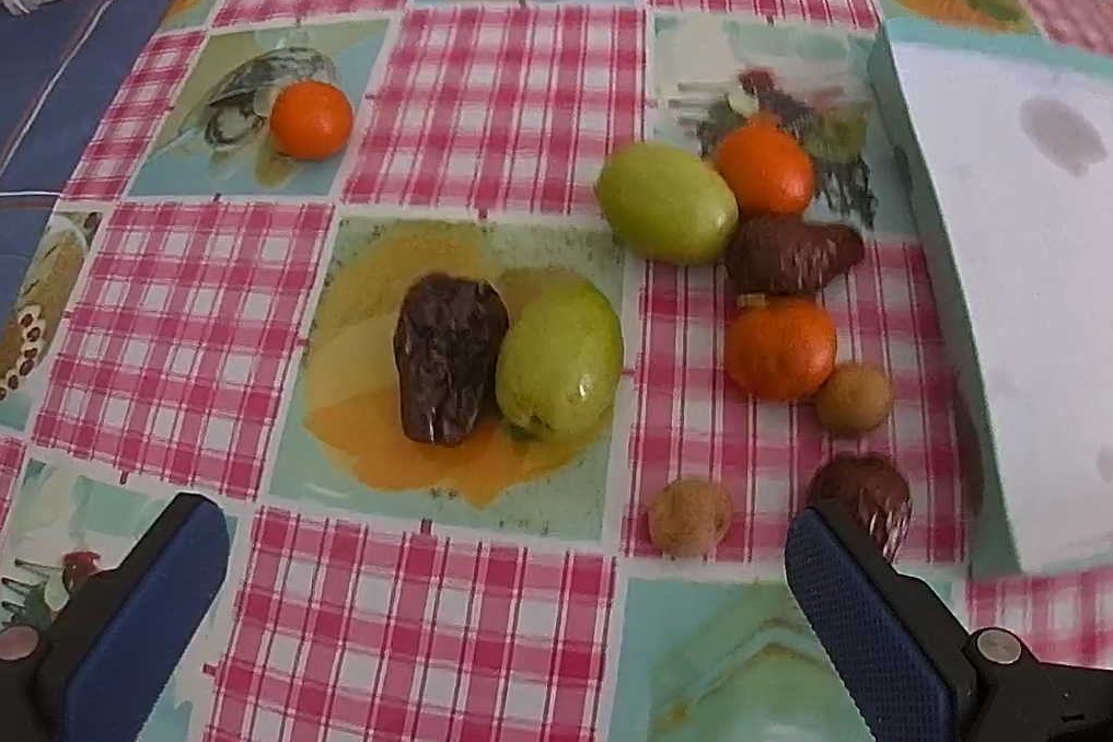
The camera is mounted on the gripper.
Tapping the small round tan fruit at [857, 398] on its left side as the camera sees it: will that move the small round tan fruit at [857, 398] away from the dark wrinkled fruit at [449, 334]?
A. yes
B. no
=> A
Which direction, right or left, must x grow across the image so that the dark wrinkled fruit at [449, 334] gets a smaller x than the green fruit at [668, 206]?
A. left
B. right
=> B
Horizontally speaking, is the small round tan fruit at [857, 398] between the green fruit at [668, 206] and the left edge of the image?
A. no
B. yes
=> A
